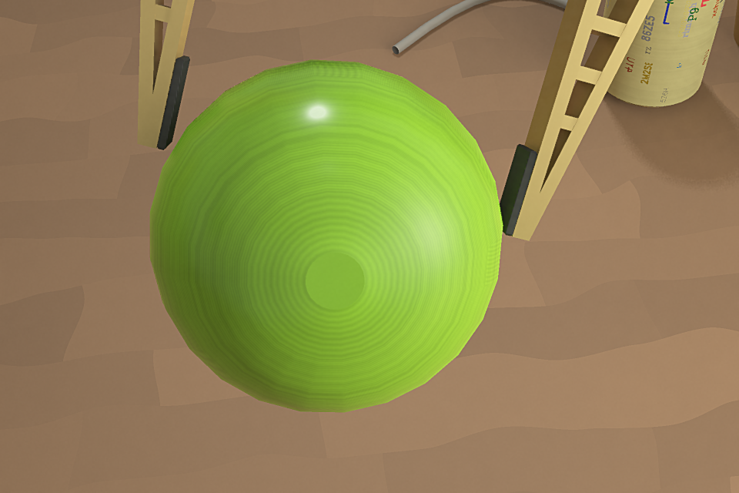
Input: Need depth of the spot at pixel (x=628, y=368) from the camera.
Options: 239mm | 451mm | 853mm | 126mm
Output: 451mm
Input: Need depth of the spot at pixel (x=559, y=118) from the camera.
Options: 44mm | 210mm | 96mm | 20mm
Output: 210mm
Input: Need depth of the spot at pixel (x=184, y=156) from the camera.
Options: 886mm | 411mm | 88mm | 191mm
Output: 191mm
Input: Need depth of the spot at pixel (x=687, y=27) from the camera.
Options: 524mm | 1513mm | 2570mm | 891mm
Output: 524mm
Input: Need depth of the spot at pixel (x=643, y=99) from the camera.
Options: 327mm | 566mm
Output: 566mm
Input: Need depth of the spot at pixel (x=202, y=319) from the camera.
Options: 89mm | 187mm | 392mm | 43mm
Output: 187mm
